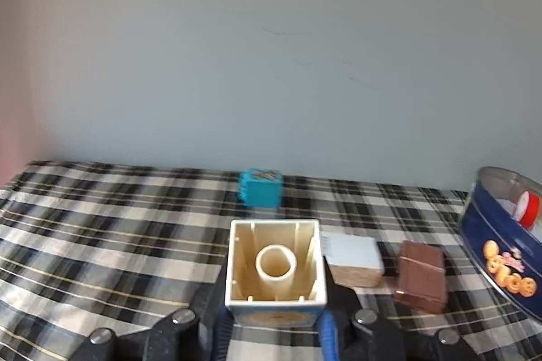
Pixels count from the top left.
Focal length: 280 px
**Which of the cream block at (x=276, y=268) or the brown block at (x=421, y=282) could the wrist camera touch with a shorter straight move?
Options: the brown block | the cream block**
the cream block

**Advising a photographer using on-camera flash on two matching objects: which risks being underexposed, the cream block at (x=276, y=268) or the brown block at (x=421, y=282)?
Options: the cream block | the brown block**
the brown block

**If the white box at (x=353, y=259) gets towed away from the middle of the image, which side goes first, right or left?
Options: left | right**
right

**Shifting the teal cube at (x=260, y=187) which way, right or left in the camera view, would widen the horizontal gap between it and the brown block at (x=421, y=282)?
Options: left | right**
left

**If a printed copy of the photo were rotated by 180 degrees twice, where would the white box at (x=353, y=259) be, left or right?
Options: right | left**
right

